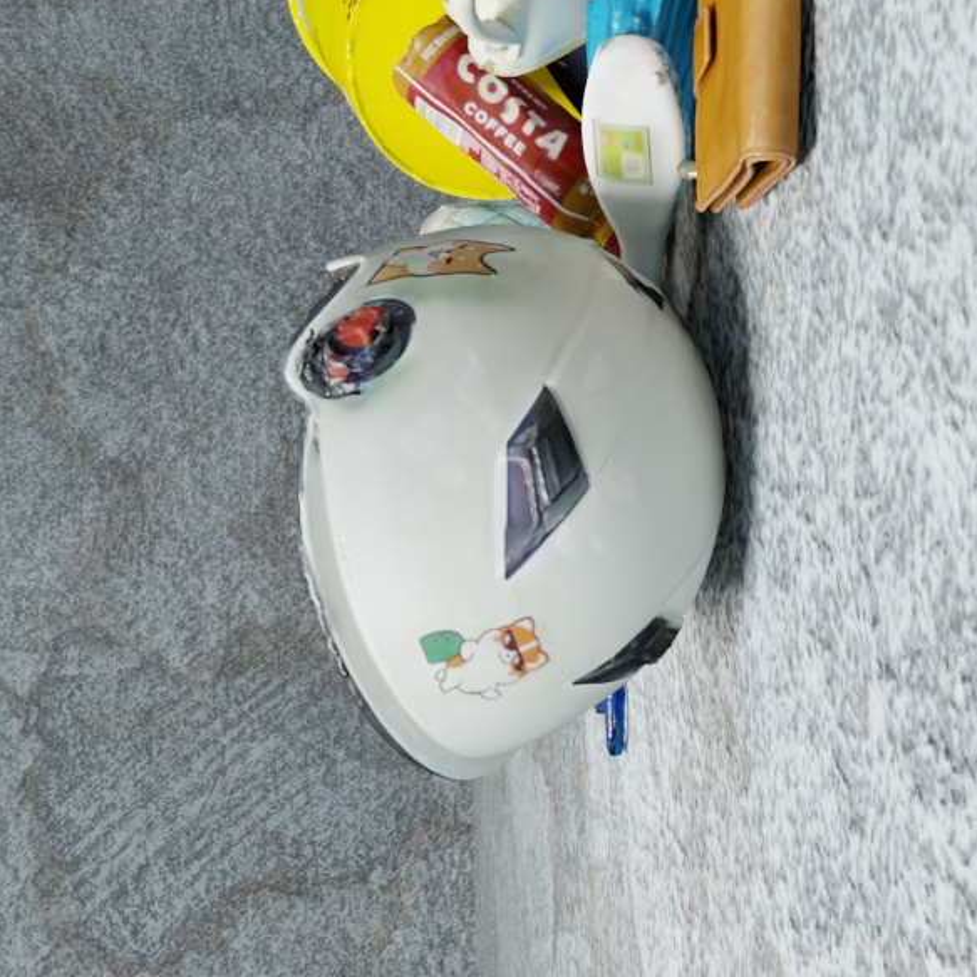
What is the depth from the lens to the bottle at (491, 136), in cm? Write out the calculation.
Edge pixels: (401, 56), (617, 245)
Real size across the view ~ 16.3 cm
Size in the image = sqrt((617 - 401)**2 + (245 - 56)**2) = 287 px
Focal length ~ 1540 px
Distance = focal length * real size / size in the image = 1540 * 16.3 / 287 = 87.5 cm
